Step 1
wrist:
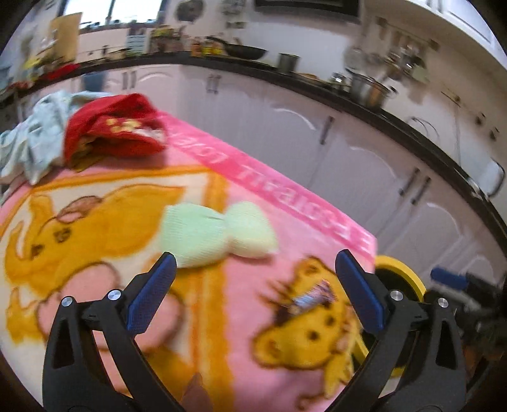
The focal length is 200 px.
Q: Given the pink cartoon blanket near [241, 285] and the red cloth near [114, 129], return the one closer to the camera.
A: the pink cartoon blanket
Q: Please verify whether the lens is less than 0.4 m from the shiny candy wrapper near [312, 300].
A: yes
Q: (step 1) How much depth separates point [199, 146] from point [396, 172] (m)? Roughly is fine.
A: 0.17 m
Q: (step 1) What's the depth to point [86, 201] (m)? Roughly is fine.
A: 0.22 m
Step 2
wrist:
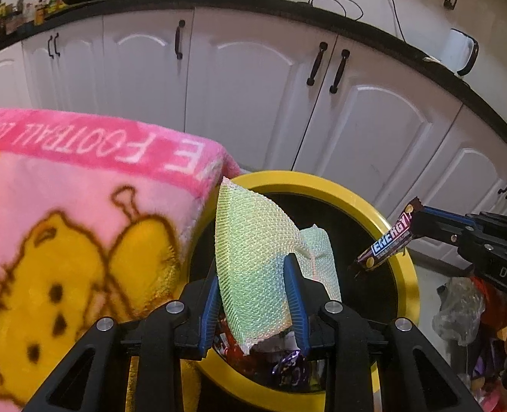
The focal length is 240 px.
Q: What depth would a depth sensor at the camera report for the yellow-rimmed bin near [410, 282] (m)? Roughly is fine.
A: 0.21 m
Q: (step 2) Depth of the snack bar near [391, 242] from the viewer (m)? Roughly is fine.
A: 0.15 m
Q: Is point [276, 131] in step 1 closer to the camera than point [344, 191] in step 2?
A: no
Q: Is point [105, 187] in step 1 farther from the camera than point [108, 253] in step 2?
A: yes
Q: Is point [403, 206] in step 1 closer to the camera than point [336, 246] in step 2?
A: no
